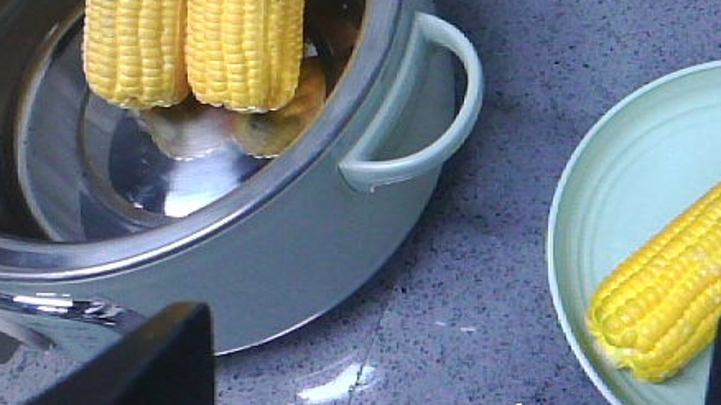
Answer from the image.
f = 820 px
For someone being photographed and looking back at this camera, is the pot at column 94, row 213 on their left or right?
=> right
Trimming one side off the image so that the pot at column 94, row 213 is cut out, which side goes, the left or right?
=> left
